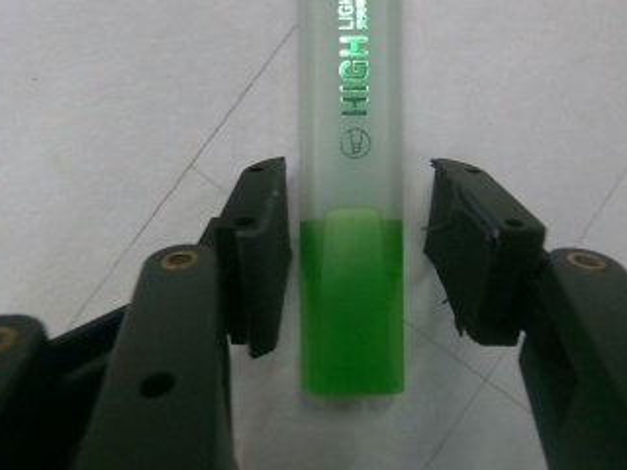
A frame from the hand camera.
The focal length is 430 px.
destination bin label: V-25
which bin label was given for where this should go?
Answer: V-25
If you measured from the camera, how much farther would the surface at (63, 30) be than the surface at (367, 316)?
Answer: Around 20 millimetres deeper.
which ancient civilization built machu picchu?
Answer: the inca
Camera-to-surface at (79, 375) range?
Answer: I'd estimate 63 millimetres.
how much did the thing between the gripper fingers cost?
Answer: i can't tell what it cost from a photo.
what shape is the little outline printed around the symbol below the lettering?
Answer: a circle
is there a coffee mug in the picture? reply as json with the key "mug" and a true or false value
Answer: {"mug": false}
